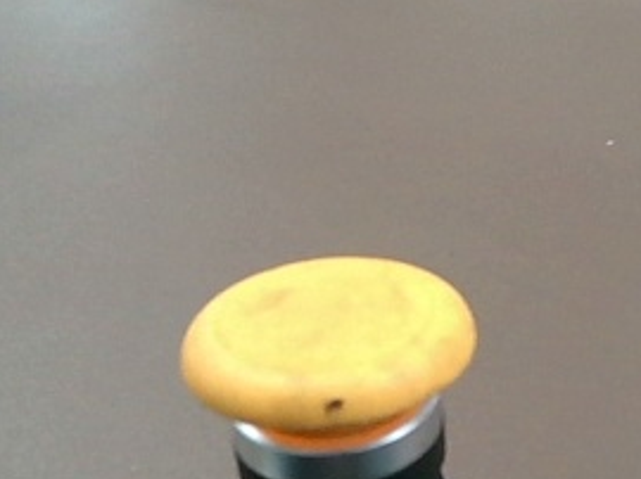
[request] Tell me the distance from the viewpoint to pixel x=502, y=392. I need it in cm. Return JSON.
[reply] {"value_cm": 22.7}
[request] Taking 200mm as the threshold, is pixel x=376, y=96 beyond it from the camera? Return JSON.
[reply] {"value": true}
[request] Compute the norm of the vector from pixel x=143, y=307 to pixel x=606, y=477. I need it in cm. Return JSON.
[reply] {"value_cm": 14.0}
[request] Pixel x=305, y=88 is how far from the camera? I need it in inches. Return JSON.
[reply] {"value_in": 16.5}
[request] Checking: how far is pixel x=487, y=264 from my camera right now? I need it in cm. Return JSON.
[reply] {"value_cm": 28.1}
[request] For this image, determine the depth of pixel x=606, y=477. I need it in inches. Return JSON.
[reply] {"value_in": 7.8}
